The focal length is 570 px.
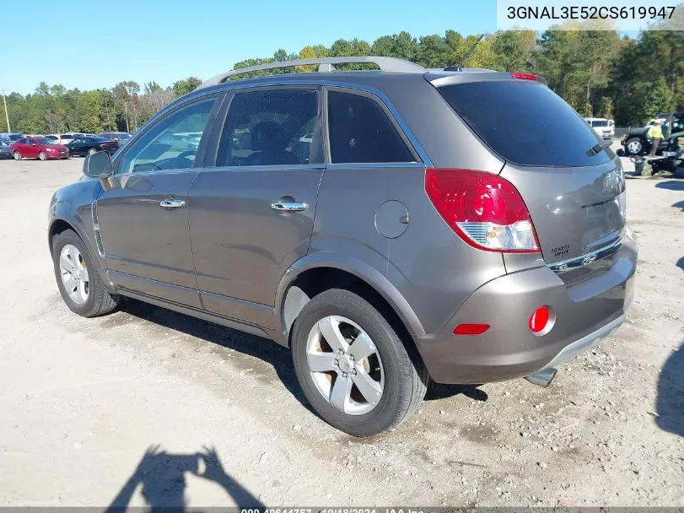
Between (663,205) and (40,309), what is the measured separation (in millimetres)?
9992

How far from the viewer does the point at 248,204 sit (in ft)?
10.9

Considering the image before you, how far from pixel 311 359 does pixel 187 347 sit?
5.16ft

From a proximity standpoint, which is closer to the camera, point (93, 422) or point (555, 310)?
point (555, 310)

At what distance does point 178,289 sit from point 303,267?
1.30 metres

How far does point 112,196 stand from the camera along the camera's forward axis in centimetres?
438

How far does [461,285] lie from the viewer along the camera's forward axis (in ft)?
8.30

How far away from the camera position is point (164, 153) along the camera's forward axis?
4.19 m

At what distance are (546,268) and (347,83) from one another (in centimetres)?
144

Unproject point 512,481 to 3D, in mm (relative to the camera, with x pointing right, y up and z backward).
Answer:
(797, -1052, -2676)

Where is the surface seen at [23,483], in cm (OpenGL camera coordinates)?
(-155, -110, -277)

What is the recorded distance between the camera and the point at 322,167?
3074 millimetres

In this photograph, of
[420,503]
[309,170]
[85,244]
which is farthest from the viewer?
[85,244]

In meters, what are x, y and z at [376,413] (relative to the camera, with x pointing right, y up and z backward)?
(0.18, -0.81, -2.94)

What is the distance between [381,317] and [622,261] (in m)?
1.40

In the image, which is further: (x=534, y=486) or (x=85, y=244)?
(x=85, y=244)

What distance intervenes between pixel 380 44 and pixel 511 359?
263 feet

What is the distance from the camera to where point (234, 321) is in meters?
3.67

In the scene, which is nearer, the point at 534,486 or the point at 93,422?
the point at 534,486

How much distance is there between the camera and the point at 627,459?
280 centimetres

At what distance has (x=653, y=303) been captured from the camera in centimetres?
490

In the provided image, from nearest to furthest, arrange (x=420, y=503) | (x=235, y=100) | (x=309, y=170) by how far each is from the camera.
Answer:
1. (x=420, y=503)
2. (x=309, y=170)
3. (x=235, y=100)

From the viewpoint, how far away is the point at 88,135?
36.1m
